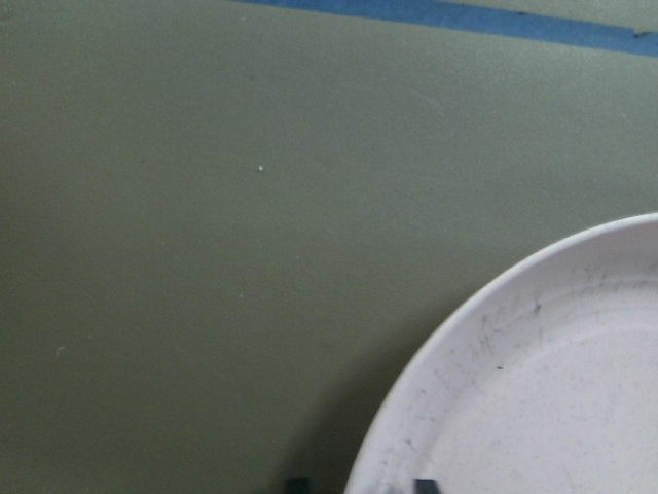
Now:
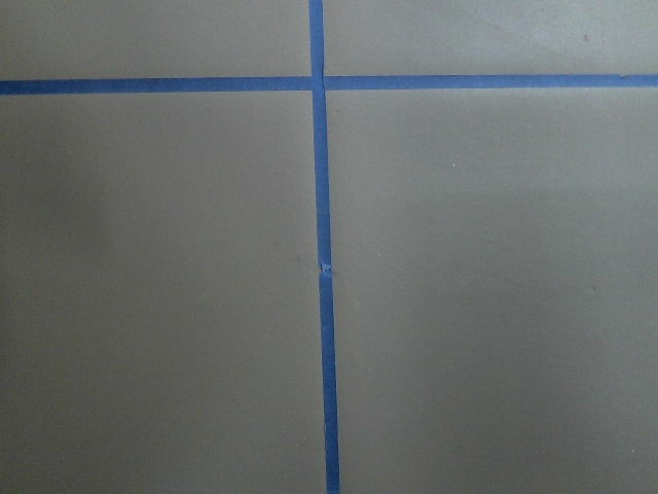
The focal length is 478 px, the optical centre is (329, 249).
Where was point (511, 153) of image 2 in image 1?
[392, 159]
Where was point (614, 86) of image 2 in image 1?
[618, 51]
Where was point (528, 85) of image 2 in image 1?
[442, 24]
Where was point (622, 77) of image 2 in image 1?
[636, 35]
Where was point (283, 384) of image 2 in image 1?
out of view
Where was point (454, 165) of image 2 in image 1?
[265, 168]
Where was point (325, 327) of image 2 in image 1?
out of view
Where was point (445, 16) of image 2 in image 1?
out of view
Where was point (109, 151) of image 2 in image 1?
out of view
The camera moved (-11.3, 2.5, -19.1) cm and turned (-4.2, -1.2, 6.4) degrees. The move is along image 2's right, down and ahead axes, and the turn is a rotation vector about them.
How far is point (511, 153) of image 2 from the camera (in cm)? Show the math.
In image 1: (392, 159)
Lens distortion: small
With the camera's turn undone = (392, 159) rotated by (4.2, 1.2, -6.4) degrees = (391, 115)
Parallax in x = 391 − 511 = -120 px
Pixels from centre = 391 − 329 = 62 px
Depth = (focal length × move right − pixels from centre × move ahead) ÷ parallax = (478 × (-11.3) − 62 × (-19.1)) ÷ (-120) = (-5401.4 − (-1184.2)) ÷ (-120) = -4217.2 ÷ (-120) = 35.1 cm
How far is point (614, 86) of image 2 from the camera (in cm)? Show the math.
In image 1: (618, 51)
Lens distortion: small
With the camera's turn undone = (618, 51) rotated by (4.2, 1.2, -6.4) degrees = (616, -28)
Parallax in y = -28 − 86 = -114 px
Pixels from centre = -28 − 249 = -277 px
Depth = (focal length × move down − pixels from centre × move ahead) ÷ parallax = (478 × 2.5 − (-277) × (-19.1)) ÷ (-114) = (1195 − 5290.7) ÷ (-114) = -4095.7 ÷ (-114) = 35.9 cm
